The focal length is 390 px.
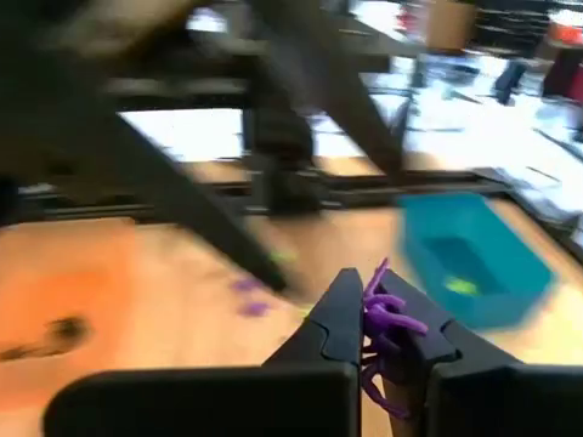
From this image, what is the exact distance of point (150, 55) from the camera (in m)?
0.121

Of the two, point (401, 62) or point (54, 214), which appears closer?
point (54, 214)

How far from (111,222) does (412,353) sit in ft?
1.492

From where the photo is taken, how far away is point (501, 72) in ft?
10.686

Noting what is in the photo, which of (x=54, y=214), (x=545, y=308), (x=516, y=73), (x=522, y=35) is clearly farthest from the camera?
(x=516, y=73)

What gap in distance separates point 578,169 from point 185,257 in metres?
3.158

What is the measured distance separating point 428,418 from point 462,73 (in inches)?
151.32

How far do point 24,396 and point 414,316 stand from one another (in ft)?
1.249

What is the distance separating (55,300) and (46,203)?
0.631 feet

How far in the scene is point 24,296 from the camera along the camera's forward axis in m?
0.459

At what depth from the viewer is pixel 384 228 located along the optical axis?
0.566 m

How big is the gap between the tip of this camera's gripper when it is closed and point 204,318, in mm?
356

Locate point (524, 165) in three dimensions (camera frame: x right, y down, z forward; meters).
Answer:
(1.694, -0.386, 2.676)

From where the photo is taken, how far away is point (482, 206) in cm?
50.2

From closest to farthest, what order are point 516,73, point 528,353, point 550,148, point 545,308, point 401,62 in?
point 528,353 → point 545,308 → point 401,62 → point 550,148 → point 516,73

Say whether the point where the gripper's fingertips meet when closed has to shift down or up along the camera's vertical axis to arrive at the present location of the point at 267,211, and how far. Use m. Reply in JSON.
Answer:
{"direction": "up", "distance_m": 0.028}

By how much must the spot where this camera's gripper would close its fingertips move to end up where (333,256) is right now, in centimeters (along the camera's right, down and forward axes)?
(3.3, 3.2, 40.8)

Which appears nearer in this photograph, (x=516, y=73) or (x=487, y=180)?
(x=487, y=180)

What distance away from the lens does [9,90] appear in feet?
0.260

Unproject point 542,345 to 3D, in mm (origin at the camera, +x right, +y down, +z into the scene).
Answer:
(267, 136, 388)

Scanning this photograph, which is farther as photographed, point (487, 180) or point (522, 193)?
point (487, 180)

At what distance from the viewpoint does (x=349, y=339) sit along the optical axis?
66mm

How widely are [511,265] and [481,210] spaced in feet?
0.295

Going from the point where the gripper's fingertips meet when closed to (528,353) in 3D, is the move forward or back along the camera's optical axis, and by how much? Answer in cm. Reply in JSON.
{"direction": "forward", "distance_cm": 27.4}

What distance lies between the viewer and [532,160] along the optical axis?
107.36 inches

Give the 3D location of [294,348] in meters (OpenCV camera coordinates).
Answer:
(0.001, 0.021, 0.064)

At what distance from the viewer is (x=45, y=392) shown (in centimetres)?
34.5
